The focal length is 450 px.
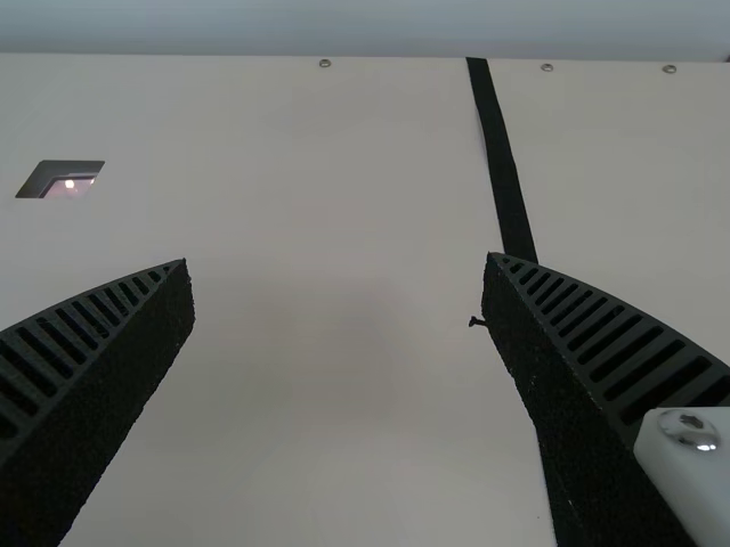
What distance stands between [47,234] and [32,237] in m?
0.011

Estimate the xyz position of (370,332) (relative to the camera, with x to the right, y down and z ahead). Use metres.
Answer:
(0.003, 0.040, 0.307)

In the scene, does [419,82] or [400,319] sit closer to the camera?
[400,319]

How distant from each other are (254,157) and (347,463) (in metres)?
0.286

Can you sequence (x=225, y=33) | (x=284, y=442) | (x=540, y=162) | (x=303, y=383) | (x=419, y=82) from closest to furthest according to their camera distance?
(x=284, y=442) → (x=303, y=383) → (x=540, y=162) → (x=419, y=82) → (x=225, y=33)

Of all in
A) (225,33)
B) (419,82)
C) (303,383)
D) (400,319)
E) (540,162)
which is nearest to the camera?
(303,383)

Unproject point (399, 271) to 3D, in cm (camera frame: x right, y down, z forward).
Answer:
(2.5, -0.1, 33.7)

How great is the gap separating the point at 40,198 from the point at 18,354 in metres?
0.388

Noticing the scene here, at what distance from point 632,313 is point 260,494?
0.743 ft

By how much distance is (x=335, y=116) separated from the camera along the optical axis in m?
0.455

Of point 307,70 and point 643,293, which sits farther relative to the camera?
point 307,70

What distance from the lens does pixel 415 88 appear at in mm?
486

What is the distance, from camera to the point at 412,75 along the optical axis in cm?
50.2

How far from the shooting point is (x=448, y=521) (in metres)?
0.238

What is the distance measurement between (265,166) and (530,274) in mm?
345

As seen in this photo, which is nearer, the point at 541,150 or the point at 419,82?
the point at 541,150

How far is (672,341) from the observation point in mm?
76

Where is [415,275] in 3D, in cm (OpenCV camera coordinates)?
(3.7, 0.2, 33.6)

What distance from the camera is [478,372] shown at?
0.947 ft

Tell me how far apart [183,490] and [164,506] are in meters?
0.011

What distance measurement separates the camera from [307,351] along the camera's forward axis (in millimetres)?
298

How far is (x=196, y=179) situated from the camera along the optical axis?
1.312ft

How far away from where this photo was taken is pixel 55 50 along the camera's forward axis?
56.4cm
